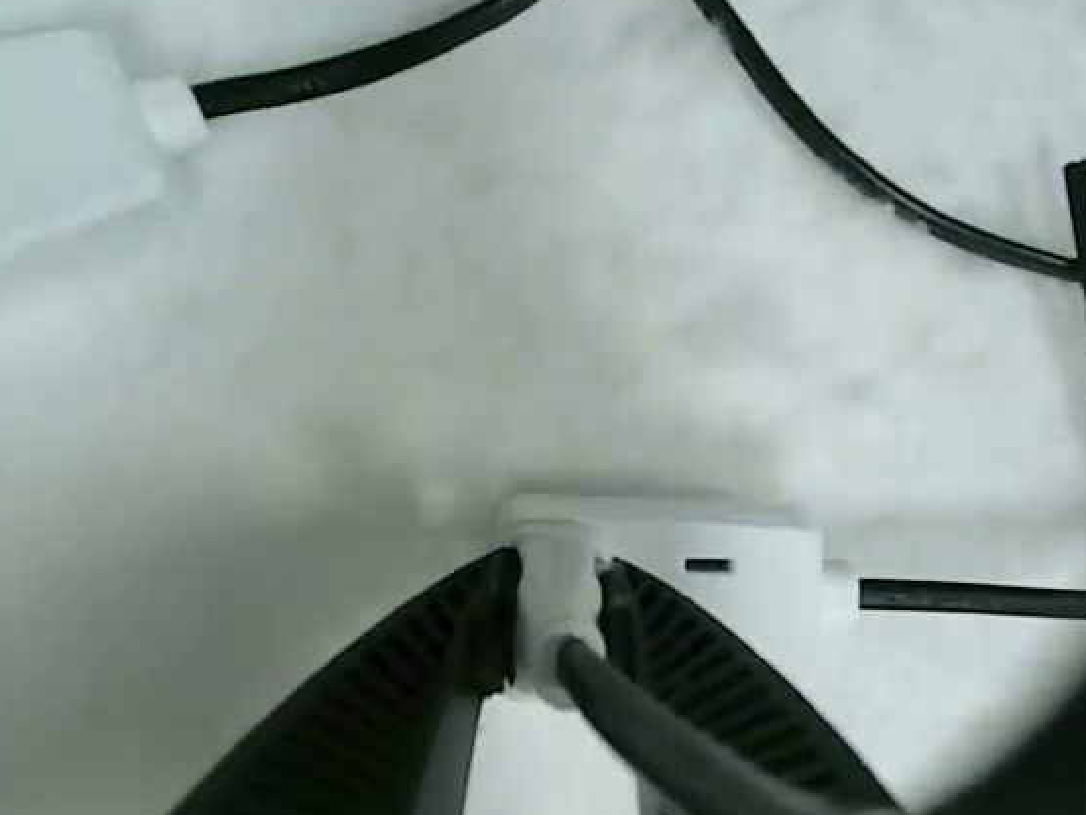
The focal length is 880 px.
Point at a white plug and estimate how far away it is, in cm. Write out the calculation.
Pixel: (61, 142)
Endpoints: (46, 33), (83, 227)
Span in pixels = sqrt((83 - 46)^2 + (227 - 33)^2) = 197 px
Physical span: about 2.8 cm
Depth = focal length * physical span / span in pixels = 880 * 2.8 / 197 = 12.5 cm
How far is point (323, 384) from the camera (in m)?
0.139
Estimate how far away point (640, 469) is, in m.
0.146
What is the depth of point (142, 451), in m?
0.134
